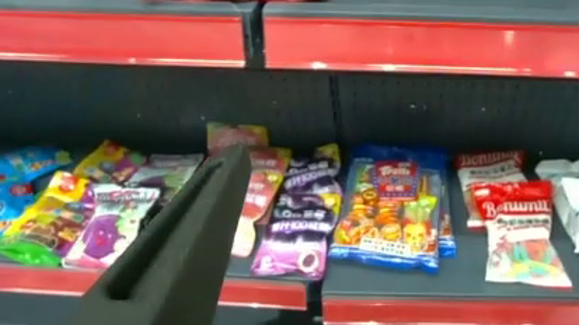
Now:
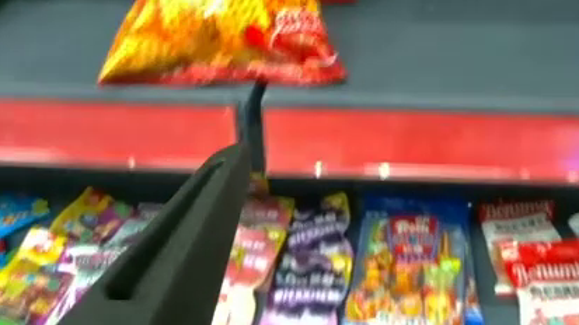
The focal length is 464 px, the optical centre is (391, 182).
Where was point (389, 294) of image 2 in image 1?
[372, 224]
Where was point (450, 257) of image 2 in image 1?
[428, 195]
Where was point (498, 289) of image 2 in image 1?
[470, 223]
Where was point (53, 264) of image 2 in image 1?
[77, 201]
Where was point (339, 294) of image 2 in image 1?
[329, 225]
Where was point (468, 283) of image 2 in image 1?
[444, 217]
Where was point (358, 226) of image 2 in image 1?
[346, 170]
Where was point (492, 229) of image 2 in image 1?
[467, 174]
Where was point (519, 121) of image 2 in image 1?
[458, 24]
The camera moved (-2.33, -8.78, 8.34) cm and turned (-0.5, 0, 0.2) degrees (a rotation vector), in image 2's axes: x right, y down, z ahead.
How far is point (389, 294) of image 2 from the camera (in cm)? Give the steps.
In image 1: (372, 224)
Lens distortion: small
Without the rotation = (372, 224) rotated by (0.5, 0, -0.2) degrees = (372, 220)
Parallax in y = 220 - 294 = -74 px
Pixels from centre = 220 - 182 = 38 px
Depth = (focal length × move down - pixels from centre × move ahead) / parallax = (464 × (-8.78) - 38 × 8.34) / (-74) = (-4073.92 - 316.92) / (-74) = -4390.84 / (-74) = 59.3 cm
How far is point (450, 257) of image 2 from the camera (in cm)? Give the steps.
In image 1: (428, 195)
Lens distortion: small
Without the rotation = (428, 195) rotated by (0.5, 0, -0.2) degrees = (428, 191)
Parallax in y = 191 - 257 = -66 px
Pixels from centre = 191 - 182 = 9 px
Depth = (focal length × move down - pixels from centre × move ahead) / parallax = (464 × (-8.78) - 9 × 8.34) / (-66) = (-4073.92 - 75.06) / (-66) = -4148.98 / (-66) = 62.9 cm
